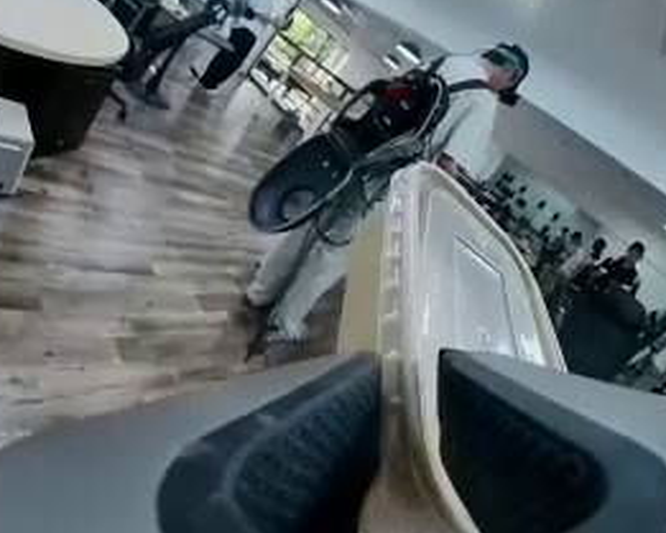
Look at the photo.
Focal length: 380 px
Operator: Say which is more distant from the camera: pixel (x=59, y=105) or pixel (x=646, y=174).
Robot: pixel (x=646, y=174)
Operator: Of pixel (x=164, y=131) and pixel (x=287, y=187), which lies nearer to the camera?
Robot: pixel (x=287, y=187)
Operator: How far back from the lens is pixel (x=228, y=57)? Use cm.
Robot: around 414 centimeters
Operator: Report the point-to-point distance between pixel (x=613, y=207) and pixel (x=287, y=187). Use cm.
Robot: around 445 centimeters
Operator: From the camera's viewpoint, is pixel (x=613, y=207) closer in than pixel (x=228, y=197)? (Y/N)
Robot: N
Operator: Not the pixel distance, the real one: how far is pixel (x=59, y=105) from pixel (x=228, y=197)? Use cm.
Robot: around 133 centimeters
